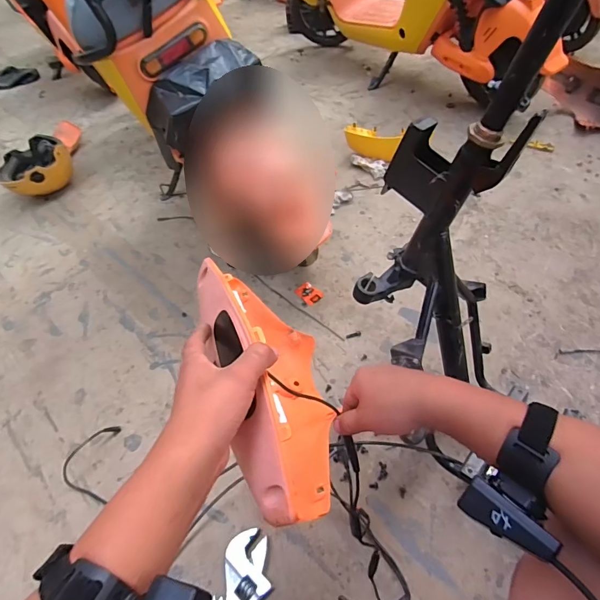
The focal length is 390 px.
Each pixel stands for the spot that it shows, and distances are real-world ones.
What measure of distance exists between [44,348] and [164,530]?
96.1cm

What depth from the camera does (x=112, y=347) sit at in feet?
3.35

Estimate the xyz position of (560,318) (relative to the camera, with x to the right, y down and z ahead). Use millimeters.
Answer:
(649, 45, 965)

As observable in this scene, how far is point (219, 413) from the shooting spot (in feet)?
1.03

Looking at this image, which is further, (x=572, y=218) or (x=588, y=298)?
(x=572, y=218)

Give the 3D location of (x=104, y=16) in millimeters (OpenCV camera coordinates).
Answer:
(-340, -495, 687)

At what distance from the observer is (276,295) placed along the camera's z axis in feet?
3.56

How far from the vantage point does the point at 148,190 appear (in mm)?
1451

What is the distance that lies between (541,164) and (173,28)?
4.317 ft

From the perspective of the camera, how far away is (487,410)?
0.32 meters

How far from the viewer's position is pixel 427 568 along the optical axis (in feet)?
2.15

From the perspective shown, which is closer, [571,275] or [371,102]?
[571,275]

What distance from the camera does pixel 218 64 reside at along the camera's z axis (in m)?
0.78

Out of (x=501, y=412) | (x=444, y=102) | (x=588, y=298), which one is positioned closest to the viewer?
(x=501, y=412)

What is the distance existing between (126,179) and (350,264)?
3.197 ft

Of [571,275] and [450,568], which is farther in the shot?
[571,275]

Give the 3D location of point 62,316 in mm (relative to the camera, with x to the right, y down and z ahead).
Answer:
(-655, 45, 1108)

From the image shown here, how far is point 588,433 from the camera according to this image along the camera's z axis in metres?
0.29

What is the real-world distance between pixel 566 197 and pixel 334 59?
62.97 inches

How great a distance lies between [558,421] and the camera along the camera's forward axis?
306mm

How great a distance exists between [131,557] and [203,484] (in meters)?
0.06

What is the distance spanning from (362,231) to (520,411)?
94.8 centimetres

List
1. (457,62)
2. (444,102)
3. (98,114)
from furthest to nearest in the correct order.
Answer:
(98,114)
(444,102)
(457,62)
